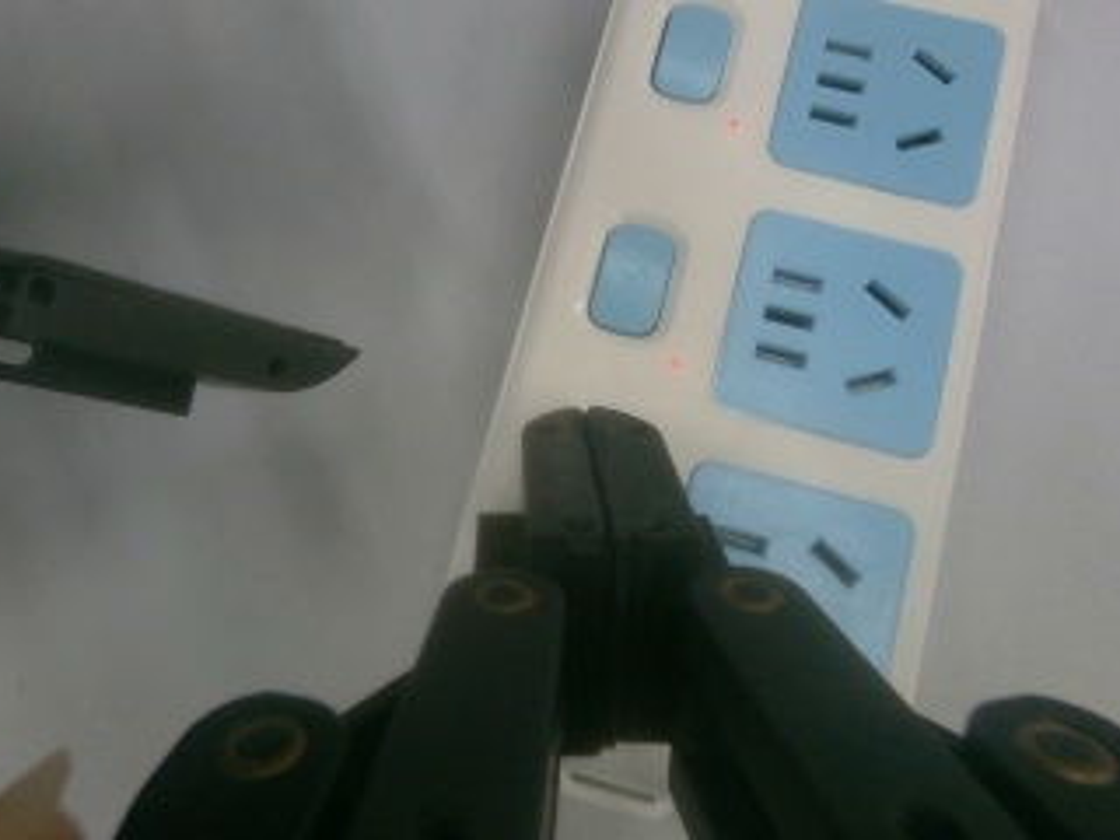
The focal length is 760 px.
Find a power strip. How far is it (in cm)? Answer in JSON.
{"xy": [757, 295], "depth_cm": 11.9}
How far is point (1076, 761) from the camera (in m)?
0.053
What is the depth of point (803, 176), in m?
0.123
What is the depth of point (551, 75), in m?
0.159
